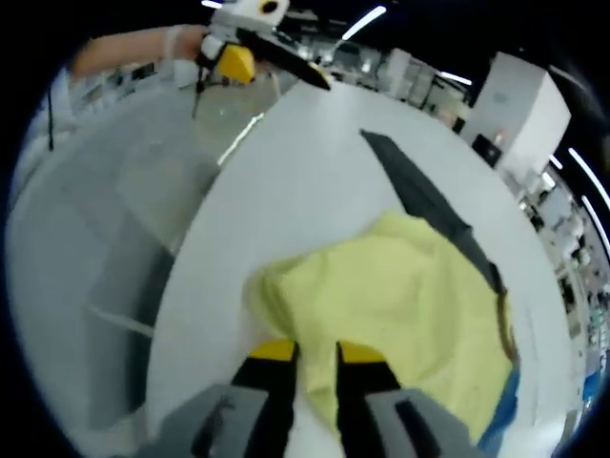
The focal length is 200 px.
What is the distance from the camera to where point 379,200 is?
0.27m

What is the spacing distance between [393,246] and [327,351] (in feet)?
0.37

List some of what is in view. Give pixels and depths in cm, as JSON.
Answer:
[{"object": "shared yellow garment", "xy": [419, 315], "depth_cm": 16.6}]

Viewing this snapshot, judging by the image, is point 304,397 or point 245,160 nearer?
point 304,397

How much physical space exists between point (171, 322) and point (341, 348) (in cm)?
13.9

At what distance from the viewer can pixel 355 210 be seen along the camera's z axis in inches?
9.61

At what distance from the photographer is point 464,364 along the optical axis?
0.14 m

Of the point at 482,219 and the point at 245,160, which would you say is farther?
the point at 482,219

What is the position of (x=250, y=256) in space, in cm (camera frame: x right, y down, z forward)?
(-5.9, 0.8, 18.1)

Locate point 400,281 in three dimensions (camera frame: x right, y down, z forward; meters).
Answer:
(0.084, 0.033, 0.179)

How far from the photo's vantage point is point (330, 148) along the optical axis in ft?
1.10

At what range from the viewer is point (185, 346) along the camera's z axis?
4.79 inches

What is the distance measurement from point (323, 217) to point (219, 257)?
0.12 m

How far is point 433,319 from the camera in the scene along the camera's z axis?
0.17 m

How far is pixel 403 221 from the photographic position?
0.759 feet

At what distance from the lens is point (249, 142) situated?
0.30 meters

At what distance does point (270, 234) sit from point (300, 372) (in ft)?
0.43

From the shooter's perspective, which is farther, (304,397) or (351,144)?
(351,144)
